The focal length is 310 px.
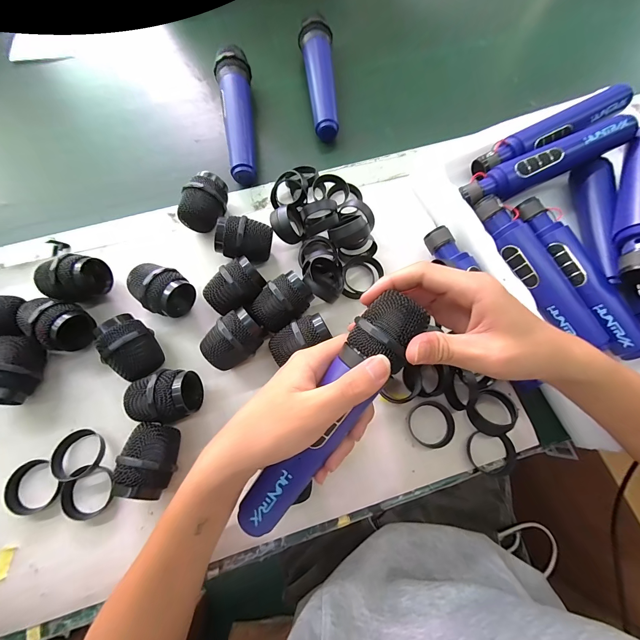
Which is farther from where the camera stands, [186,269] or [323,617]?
[186,269]

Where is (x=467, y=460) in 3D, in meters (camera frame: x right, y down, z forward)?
(0.145, 0.138, 0.302)

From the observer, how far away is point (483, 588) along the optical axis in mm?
316

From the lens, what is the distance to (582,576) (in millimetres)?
638

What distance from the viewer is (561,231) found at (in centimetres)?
32.6

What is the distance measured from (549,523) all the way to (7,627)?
2.901 ft

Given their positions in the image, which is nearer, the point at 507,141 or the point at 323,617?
the point at 323,617

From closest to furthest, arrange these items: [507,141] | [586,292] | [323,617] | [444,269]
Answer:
[444,269], [323,617], [586,292], [507,141]

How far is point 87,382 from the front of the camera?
0.318 meters

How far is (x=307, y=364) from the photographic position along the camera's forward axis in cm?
21.7

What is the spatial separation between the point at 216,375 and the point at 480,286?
25.2 cm

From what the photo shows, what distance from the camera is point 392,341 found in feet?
0.662

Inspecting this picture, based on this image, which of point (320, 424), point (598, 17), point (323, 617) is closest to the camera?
point (320, 424)

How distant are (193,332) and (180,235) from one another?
120 millimetres

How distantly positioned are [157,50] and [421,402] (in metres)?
0.669

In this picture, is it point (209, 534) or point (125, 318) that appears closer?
point (209, 534)

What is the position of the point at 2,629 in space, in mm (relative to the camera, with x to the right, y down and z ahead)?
(-267, 261, 258)

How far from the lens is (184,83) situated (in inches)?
18.52

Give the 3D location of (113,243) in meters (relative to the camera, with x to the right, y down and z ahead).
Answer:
(-0.241, -0.090, 0.359)

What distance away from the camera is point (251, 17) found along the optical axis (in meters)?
0.506

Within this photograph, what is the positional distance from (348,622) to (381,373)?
249 mm

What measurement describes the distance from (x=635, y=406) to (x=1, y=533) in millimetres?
529

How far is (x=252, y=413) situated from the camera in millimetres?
204
